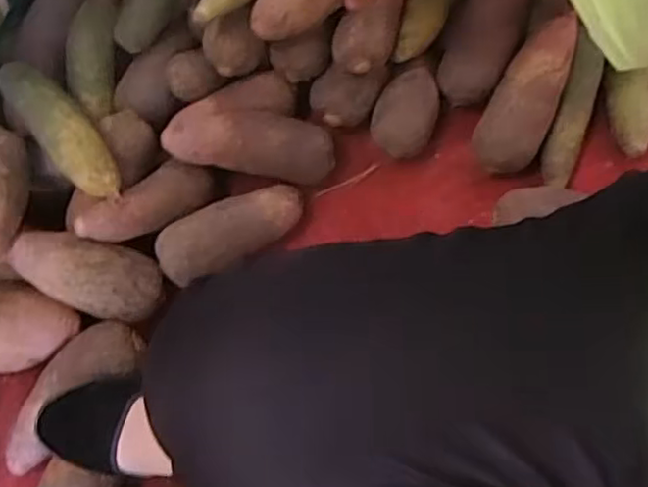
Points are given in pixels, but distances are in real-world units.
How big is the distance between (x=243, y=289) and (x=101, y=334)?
1.310 feet

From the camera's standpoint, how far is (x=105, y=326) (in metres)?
0.640

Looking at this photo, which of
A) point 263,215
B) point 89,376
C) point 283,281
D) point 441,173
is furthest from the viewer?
point 441,173

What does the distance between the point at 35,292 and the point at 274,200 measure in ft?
0.892

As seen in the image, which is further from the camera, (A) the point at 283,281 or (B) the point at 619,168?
(B) the point at 619,168

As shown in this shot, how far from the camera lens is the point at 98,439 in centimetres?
57.6

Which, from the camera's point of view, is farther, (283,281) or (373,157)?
(373,157)

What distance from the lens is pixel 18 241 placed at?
25.14 inches

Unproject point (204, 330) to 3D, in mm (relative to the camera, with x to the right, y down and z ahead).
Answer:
(-53, 38, 279)

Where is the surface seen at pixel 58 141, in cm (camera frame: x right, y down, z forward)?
(-28.0, -10.7, 66.2)

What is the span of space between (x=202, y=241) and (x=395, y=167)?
258 millimetres

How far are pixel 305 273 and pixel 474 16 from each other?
553 millimetres

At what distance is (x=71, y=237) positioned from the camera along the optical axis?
0.661 m

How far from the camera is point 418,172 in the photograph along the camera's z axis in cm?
77.5

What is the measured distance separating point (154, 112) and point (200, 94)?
0.059 m

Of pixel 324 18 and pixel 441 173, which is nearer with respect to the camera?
pixel 324 18

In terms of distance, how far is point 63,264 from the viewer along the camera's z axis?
63.7 centimetres

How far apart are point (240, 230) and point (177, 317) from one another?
1.339 feet

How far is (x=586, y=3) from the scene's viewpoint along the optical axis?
1.152ft

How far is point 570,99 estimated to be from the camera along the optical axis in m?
0.723

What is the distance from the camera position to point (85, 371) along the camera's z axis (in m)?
0.623

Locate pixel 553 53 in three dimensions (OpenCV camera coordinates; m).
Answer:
(0.248, -0.206, 0.701)

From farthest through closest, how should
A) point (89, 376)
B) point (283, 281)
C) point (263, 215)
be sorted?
1. point (263, 215)
2. point (89, 376)
3. point (283, 281)
